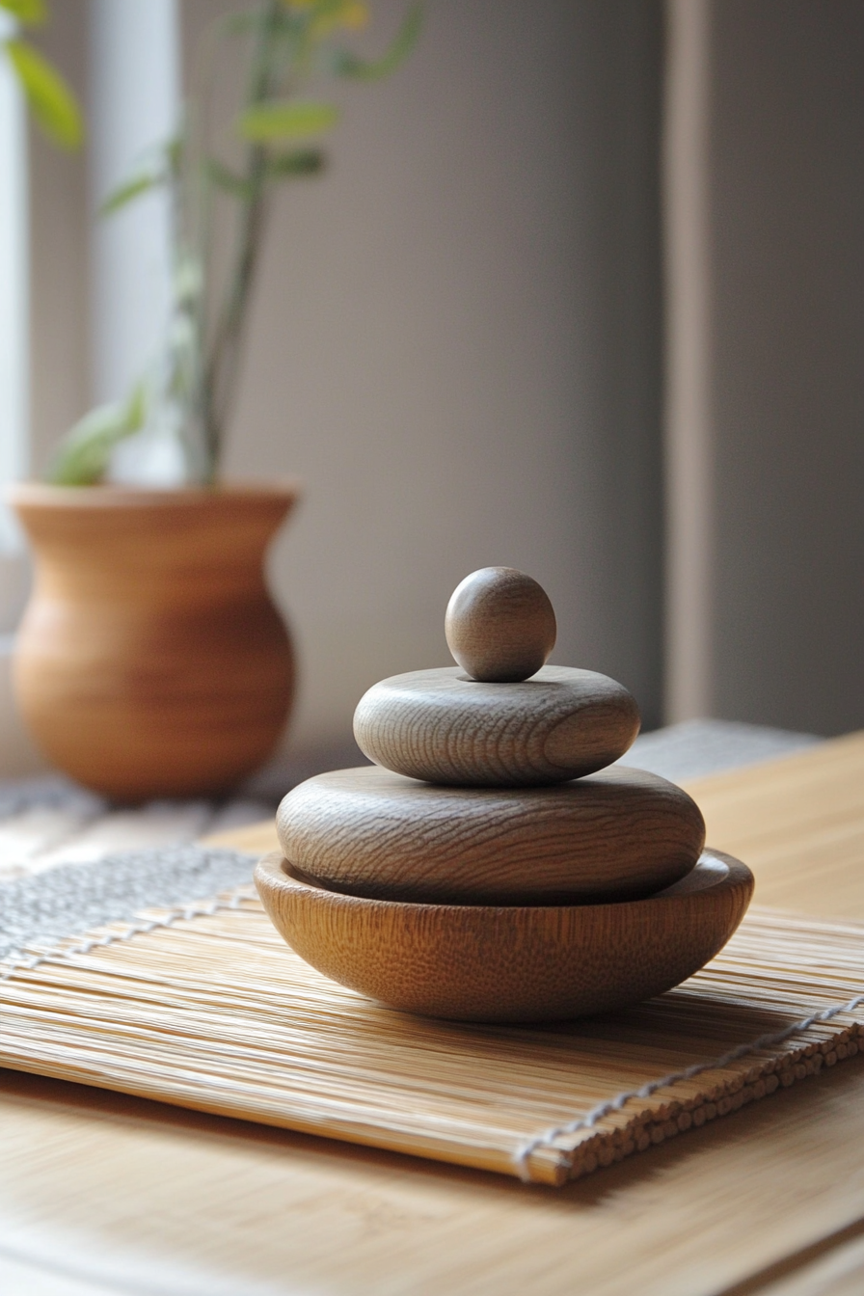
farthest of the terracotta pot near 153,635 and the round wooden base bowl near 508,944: The terracotta pot.
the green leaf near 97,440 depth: 1.34 metres.
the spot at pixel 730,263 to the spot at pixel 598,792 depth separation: 1.23 metres.
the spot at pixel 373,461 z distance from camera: 1.68 metres.
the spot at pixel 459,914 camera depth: 0.57 metres.
